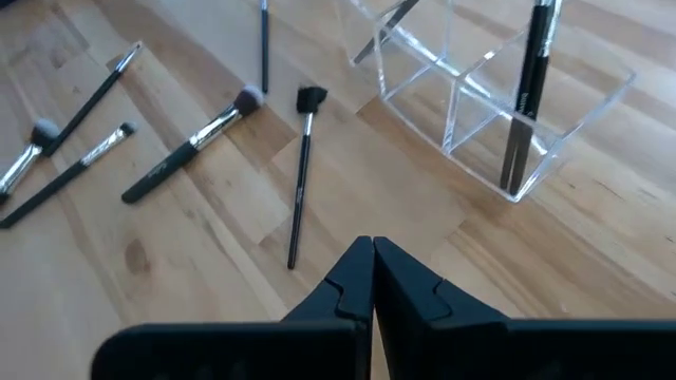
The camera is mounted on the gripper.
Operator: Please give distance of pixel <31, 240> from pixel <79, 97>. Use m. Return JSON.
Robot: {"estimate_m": 0.149}
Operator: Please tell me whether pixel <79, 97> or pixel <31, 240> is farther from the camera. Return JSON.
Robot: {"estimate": "pixel <79, 97>"}
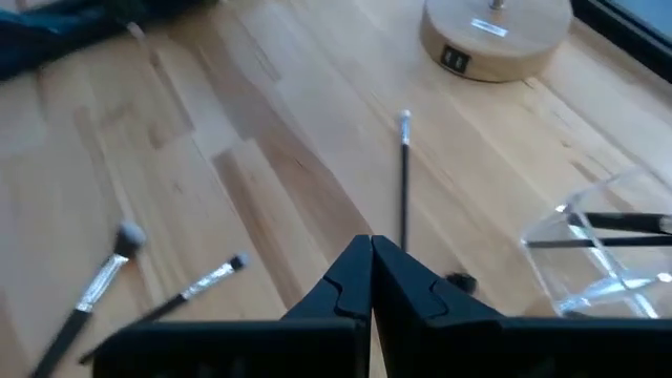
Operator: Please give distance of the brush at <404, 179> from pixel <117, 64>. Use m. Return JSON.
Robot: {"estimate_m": 0.343}
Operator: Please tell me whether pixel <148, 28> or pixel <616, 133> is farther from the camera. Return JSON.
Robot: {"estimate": "pixel <148, 28>"}
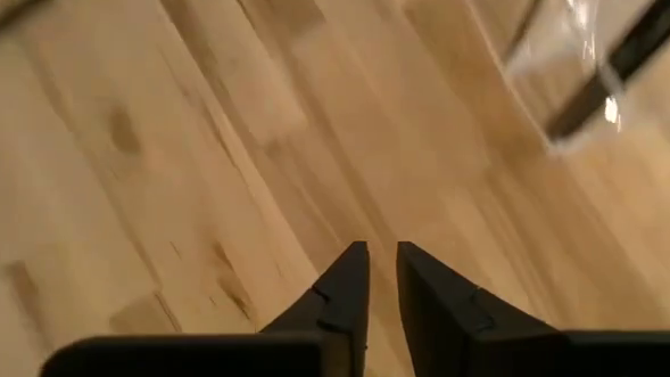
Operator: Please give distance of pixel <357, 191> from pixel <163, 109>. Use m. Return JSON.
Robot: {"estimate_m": 0.140}
